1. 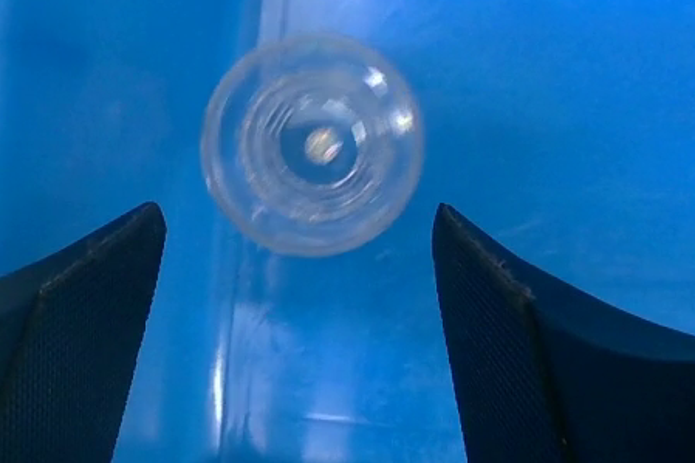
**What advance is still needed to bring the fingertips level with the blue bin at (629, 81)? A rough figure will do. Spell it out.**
Four inches.

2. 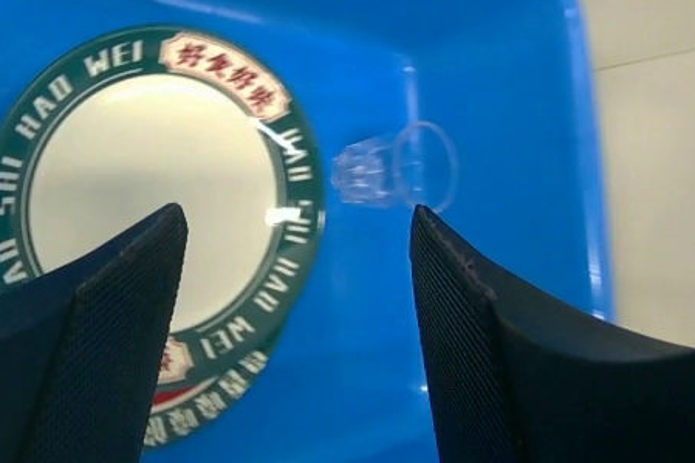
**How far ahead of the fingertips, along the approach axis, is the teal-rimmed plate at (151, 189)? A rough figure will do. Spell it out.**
Five inches.

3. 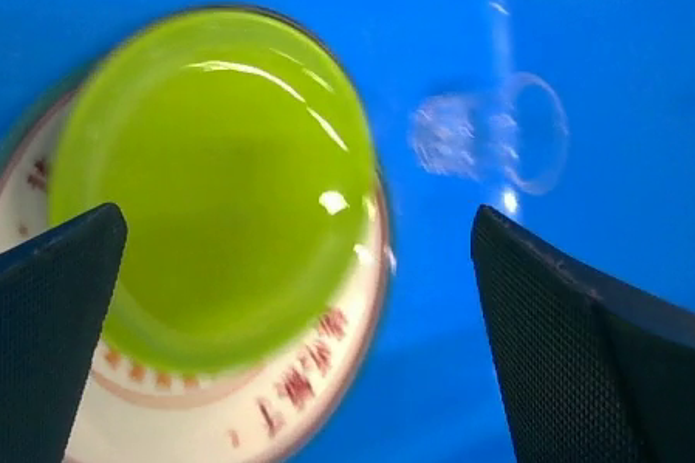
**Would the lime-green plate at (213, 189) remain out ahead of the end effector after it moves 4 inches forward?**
No.

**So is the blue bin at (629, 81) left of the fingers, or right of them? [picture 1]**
Right.

